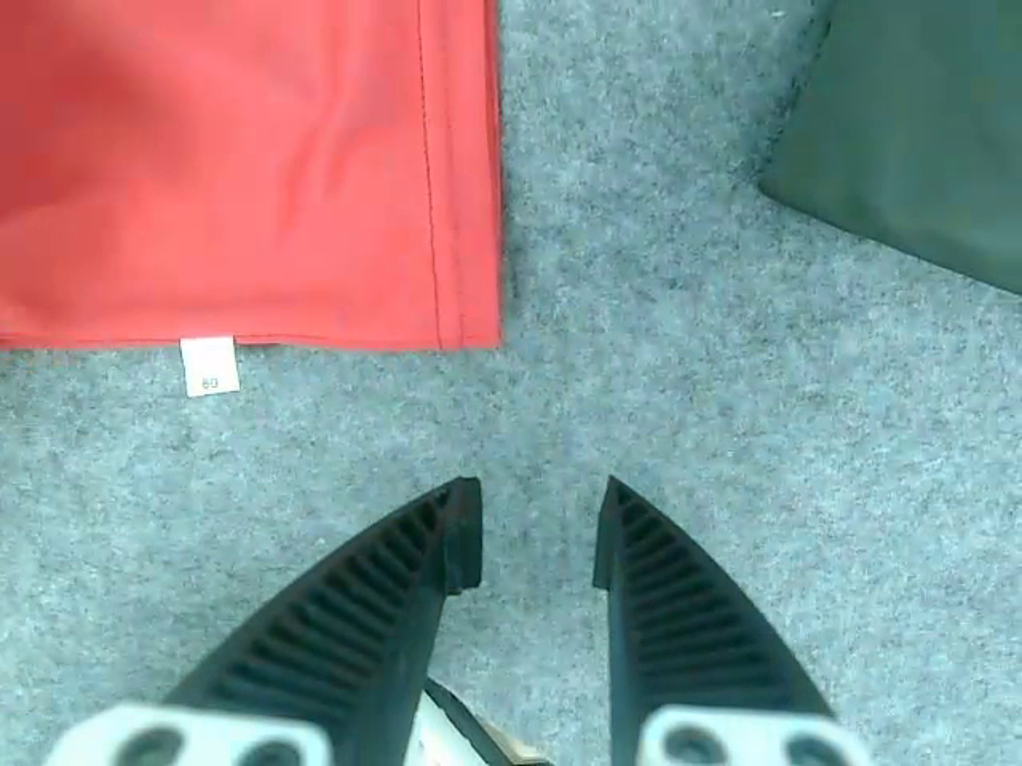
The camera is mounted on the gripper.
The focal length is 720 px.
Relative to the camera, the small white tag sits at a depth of 22 cm.
